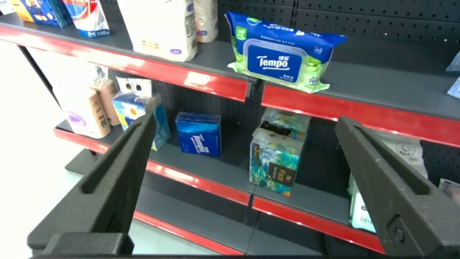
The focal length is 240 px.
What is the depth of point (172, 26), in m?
0.467
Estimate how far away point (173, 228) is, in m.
1.149
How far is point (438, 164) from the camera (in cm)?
74.1
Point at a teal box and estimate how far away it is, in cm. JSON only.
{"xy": [277, 155], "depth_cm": 62.3}
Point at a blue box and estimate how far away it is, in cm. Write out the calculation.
Pixel: (198, 133)
Endpoints: (177, 134), (220, 134)
Size in the image = 220 - 177 = 43 px
Actual size ≈ 15.5 cm
Depth = focal length × actual size / size in the image = 240 × 15.5 / 43 = 86.5 cm
